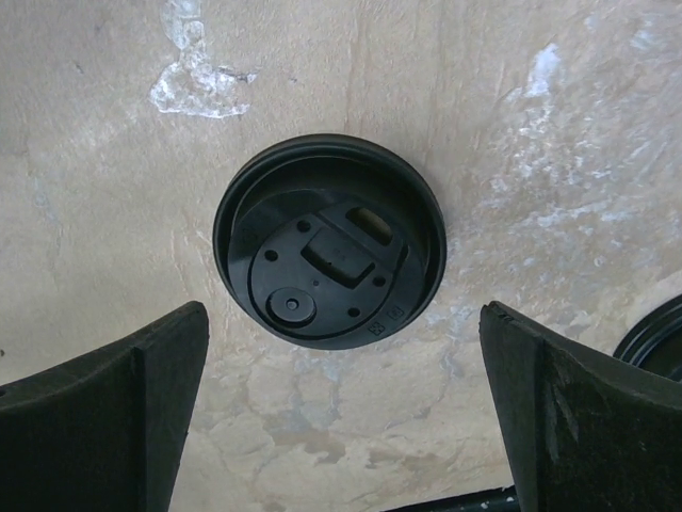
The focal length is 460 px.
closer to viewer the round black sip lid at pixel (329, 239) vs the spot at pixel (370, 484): The round black sip lid at pixel (329, 239)
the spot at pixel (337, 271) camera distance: 0.169 m
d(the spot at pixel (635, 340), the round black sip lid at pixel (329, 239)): 0.137 m
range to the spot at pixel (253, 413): 0.235 m
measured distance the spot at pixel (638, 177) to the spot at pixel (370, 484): 0.205 m
